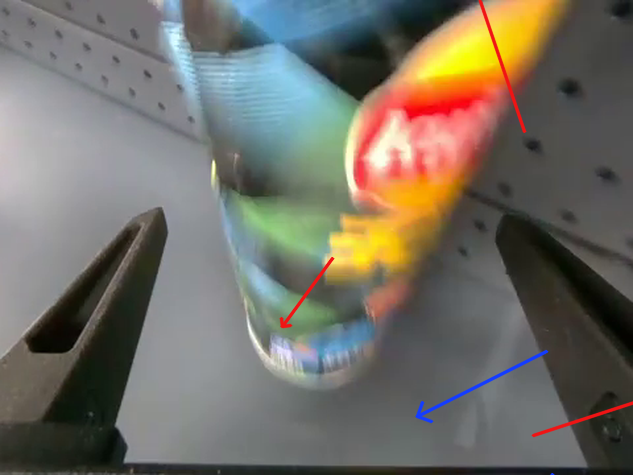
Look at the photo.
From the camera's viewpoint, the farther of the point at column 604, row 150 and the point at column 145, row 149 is the point at column 145, row 149.
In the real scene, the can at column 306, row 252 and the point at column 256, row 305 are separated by 1.7 inches, point to point.
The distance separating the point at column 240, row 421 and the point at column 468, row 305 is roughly 4.9 inches.
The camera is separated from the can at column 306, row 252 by 4.0 inches.
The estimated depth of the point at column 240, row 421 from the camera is 7.7 inches.
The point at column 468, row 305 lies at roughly 8.8 inches from the camera.
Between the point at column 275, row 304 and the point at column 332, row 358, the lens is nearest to the point at column 275, row 304.
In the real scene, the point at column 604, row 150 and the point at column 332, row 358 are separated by 4.3 inches, point to point.
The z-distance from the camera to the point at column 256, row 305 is 5.4 inches.
